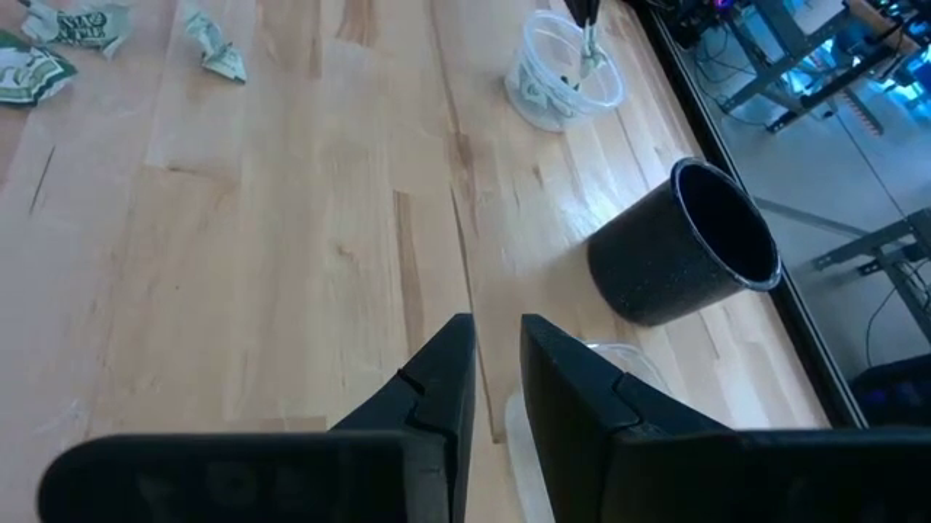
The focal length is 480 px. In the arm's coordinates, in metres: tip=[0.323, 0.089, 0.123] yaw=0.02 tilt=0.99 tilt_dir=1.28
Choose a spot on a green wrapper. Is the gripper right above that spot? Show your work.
Green wrapper: at (37, 71)
Going straight down, the gripper lands at: (356, 447)
Gap right in the picture ≈ -0.169 m
Gap up in the picture ≈ 0.139 m
Picture right, in the arm's axes = (cos(yaw), sin(yaw)) = (cos(0.02), sin(0.02)) = (1.000, 0.020)
Picture up, in the arm's axes = (-sin(yaw), cos(yaw)) = (-0.020, 1.000)
Move = gap right × picture right + gap up × picture up = -0.169 × (1.000, 0.020) + 0.139 × (-0.020, 1.000) = (-0.172, 0.136) m
Target = tip + move = (0.323, 0.089) + (-0.172, 0.136) = (0.151, 0.225) m
Distance to move = √((-0.172)² + 0.136²) = 0.219 m
Lined up (within 0.02 m)? 0.219 ≥ 0.02, so no
